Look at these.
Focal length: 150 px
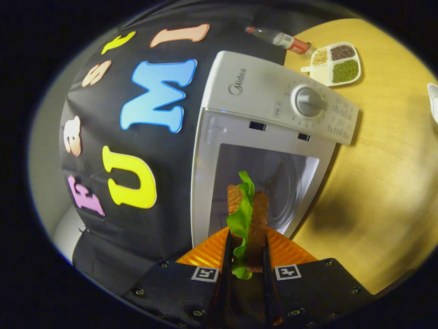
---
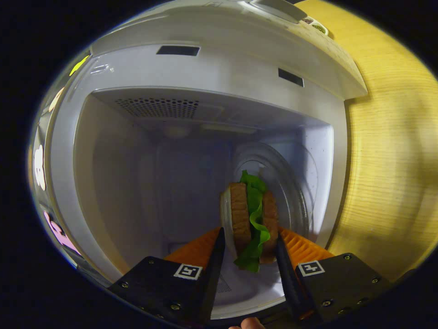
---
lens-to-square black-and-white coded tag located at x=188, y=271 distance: 59mm
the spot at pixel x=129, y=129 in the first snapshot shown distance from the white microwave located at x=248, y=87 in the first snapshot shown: 586mm
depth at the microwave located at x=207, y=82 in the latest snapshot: 66mm
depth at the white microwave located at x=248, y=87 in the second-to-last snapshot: 124mm
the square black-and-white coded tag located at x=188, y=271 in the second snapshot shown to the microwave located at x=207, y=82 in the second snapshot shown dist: 116mm
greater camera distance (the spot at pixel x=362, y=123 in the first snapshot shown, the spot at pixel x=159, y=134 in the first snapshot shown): the spot at pixel x=159, y=134 in the first snapshot shown
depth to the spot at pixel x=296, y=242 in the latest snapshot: 85mm
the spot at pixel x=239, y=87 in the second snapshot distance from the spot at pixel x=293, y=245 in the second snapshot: 127mm
